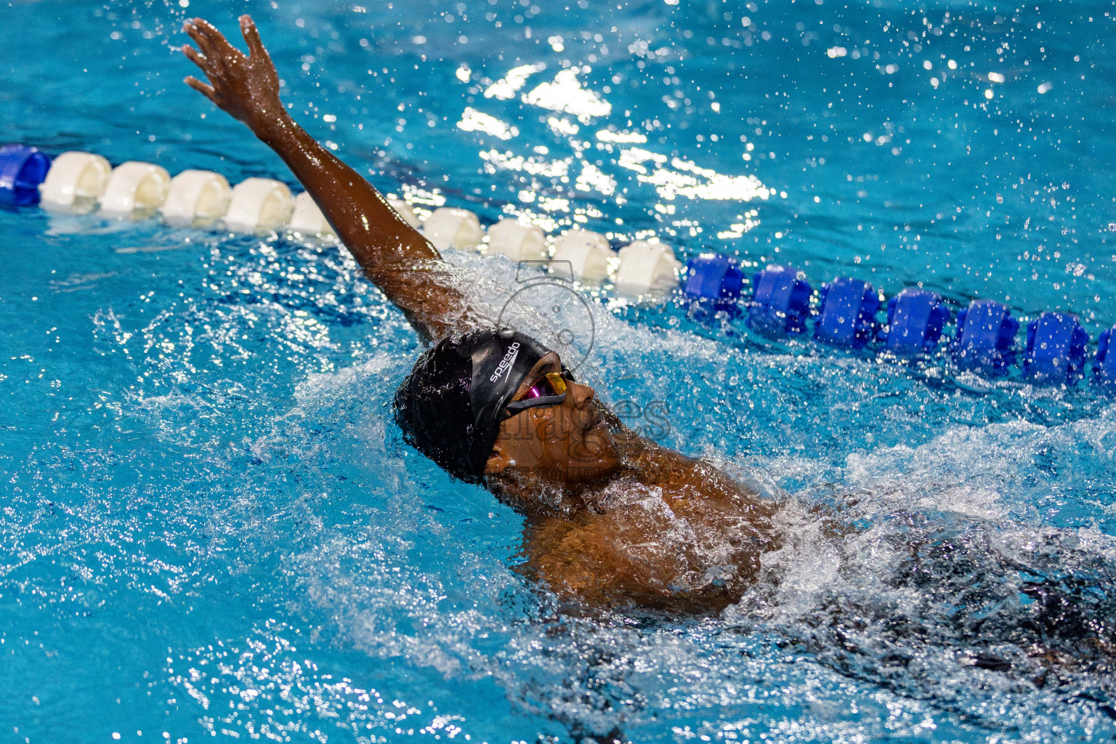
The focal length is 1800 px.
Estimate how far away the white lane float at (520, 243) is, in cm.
879.7
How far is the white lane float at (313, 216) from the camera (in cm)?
903.9
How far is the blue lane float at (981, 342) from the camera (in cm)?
753.1
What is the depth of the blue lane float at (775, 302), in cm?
804.7
